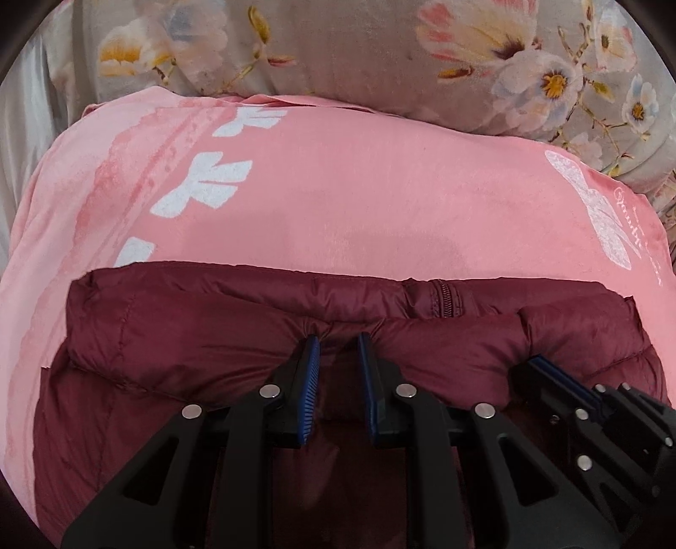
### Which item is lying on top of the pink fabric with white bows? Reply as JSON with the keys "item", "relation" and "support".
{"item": "dark red puffy garment", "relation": "on", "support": "pink fabric with white bows"}

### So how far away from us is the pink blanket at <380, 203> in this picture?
23.5 cm

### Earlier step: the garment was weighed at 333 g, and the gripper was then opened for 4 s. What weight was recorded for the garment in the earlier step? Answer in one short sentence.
The garment was recorded as weighing 333 g.

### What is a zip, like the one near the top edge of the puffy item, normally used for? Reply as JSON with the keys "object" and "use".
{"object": "zip", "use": "fastening and unfastening two edges of fabric"}

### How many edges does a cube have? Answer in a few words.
Twelve edges

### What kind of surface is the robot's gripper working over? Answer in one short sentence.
It is working over a soft surface covered with printed fabrics.

